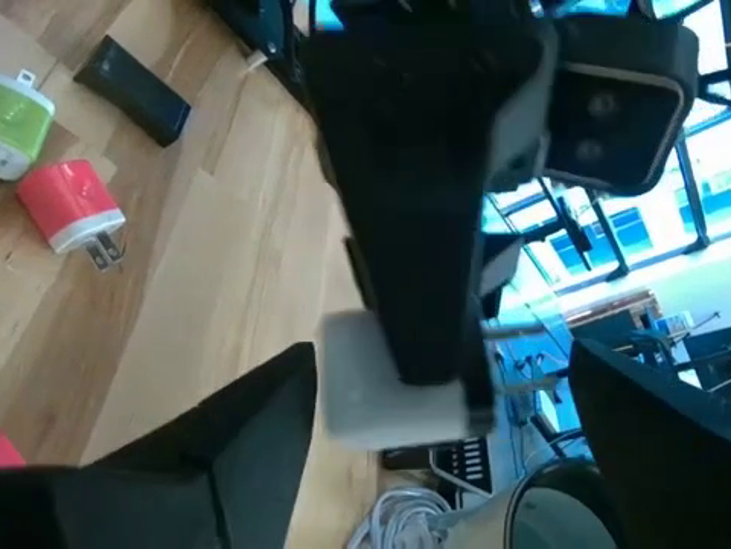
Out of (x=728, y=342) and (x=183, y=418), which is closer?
(x=183, y=418)

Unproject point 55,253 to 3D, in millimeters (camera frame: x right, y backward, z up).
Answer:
(-148, -248, 10)

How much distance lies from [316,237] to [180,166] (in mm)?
137

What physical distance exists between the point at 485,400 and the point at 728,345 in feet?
10.740

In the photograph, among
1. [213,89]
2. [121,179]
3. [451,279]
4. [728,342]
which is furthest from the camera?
[728,342]

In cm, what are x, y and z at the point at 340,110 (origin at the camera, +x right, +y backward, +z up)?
(-0.5, -10.2, 3.4)

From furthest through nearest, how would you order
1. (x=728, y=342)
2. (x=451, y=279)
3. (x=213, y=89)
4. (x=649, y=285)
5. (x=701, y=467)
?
(x=649, y=285) → (x=728, y=342) → (x=213, y=89) → (x=451, y=279) → (x=701, y=467)

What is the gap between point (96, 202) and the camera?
9.53 inches

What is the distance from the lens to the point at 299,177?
0.454 meters

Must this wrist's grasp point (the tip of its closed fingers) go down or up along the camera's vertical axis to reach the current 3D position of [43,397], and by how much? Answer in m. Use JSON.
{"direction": "down", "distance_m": 0.034}

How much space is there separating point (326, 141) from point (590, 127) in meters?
0.103

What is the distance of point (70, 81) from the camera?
29.0 centimetres

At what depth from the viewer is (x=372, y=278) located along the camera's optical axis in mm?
93

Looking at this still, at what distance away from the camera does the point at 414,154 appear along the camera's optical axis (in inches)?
3.86

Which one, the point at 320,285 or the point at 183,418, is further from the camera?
the point at 320,285

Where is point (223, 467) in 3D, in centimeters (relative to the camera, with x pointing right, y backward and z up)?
(-1.7, -6.3, -2.4)

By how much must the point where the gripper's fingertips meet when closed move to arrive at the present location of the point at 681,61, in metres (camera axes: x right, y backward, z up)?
(0.076, -0.033, 0.083)

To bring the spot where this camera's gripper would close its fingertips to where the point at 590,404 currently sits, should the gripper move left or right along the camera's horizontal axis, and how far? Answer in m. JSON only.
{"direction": "right", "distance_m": 0.024}

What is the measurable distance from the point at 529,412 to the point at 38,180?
331.5 cm

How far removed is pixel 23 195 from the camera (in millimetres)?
236

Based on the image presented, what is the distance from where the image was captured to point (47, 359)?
0.751 feet

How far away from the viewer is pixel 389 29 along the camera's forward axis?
10.5cm

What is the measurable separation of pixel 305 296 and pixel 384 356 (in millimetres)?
307

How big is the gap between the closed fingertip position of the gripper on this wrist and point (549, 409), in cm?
356.9

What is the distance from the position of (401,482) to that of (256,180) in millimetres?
270

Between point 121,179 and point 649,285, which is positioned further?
point 649,285

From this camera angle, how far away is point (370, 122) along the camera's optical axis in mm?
101
